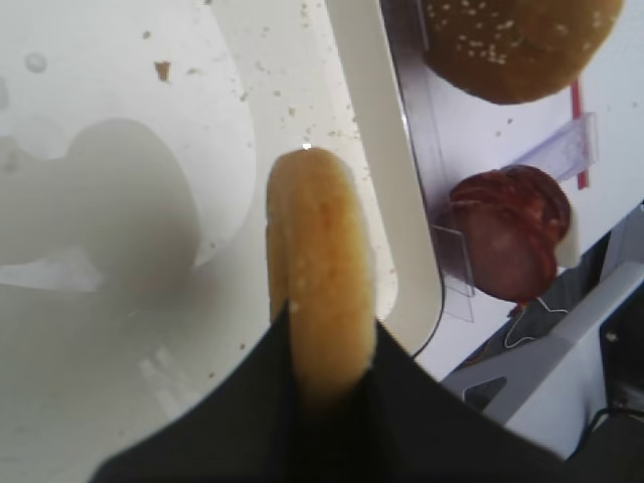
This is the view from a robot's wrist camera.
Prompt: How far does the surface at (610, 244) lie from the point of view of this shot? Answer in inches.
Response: 16.6 inches

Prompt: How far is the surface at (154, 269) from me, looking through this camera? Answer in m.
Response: 0.188 metres

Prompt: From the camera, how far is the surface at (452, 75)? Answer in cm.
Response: 21.0 centimetres

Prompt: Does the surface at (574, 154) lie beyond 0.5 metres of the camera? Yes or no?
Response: no

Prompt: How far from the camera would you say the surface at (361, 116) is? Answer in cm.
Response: 22.9 centimetres

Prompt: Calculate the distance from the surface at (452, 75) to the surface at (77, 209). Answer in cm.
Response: 15.5 centimetres

